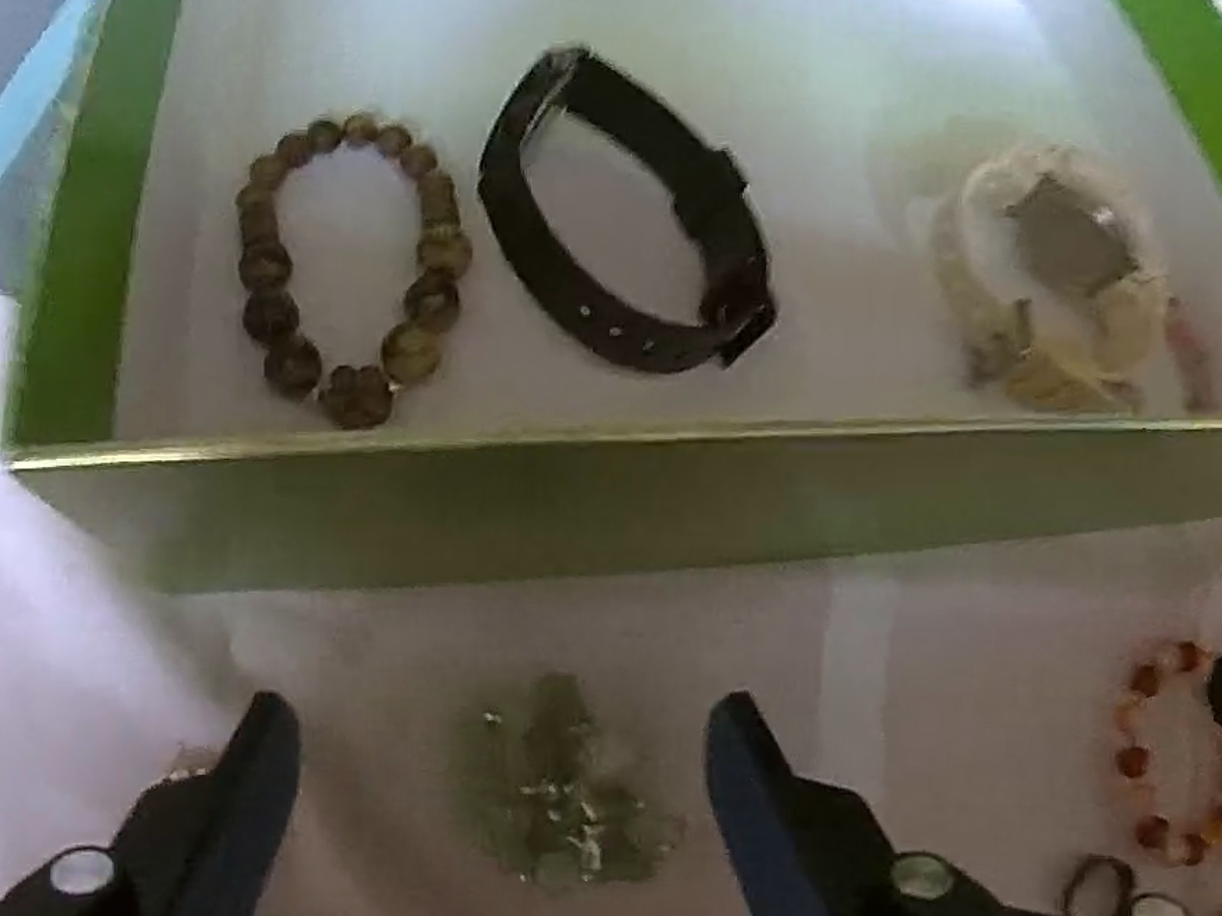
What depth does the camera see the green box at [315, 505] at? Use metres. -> 0.104
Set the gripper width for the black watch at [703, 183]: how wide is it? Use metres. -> 0.067
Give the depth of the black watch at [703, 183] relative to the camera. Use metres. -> 0.174
